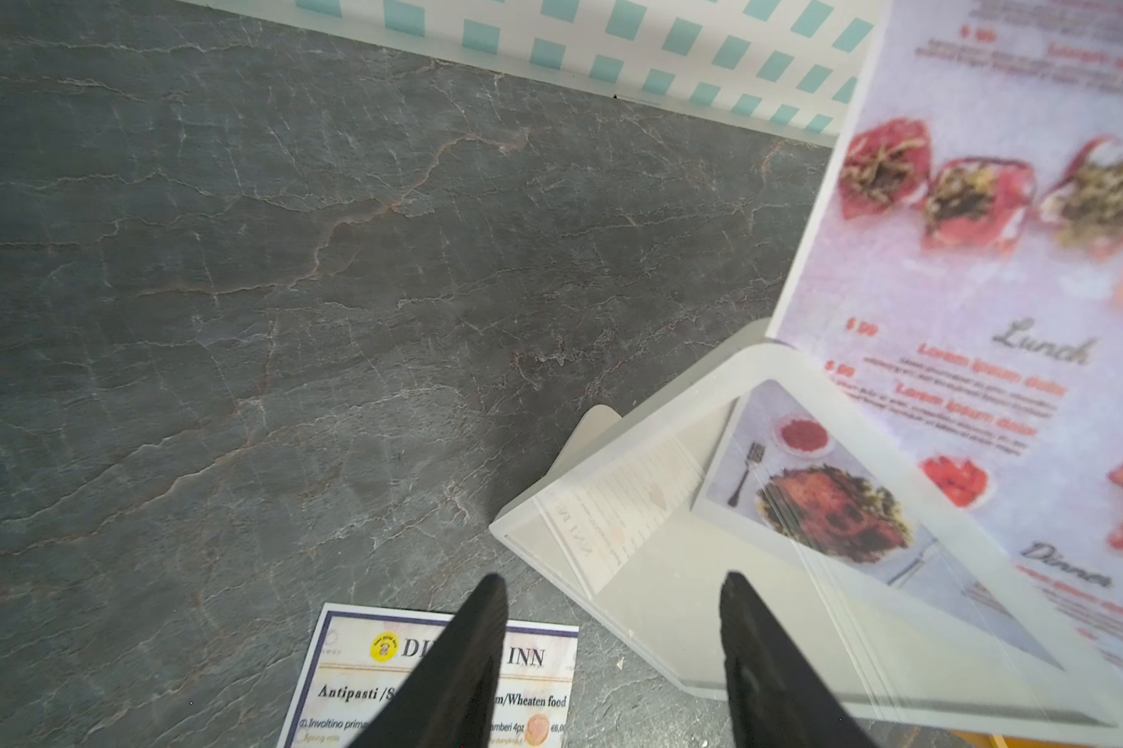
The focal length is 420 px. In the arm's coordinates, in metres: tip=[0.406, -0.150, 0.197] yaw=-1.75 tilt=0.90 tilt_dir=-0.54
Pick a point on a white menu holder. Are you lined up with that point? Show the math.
White menu holder: pixel (640, 560)
Going straight down, the gripper lands at: (486, 553)
Error right in the picture ≈ 0.056 m
Error up in the picture ≈ 0.000 m
Picture right, in the arm's axes = (cos(yaw), sin(yaw)) = (cos(-1.75), sin(-1.75)) = (-0.178, -0.984)
Picture up, in the arm's axes = (-sin(yaw), cos(yaw)) = (0.984, -0.178)
Move = error right × picture right + error up × picture up = 0.056 × (-0.178, -0.984) + 0.000 × (0.984, -0.178) = (-0.010, -0.055) m
Target = tip + move = (0.406, -0.150) + (-0.010, -0.055) = (0.396, -0.205) m
Distance to move = √((-0.010)² + (-0.055)²) = 0.056 m
Lined up (within 0.02 m)? 0.056 ≥ 0.02, so no
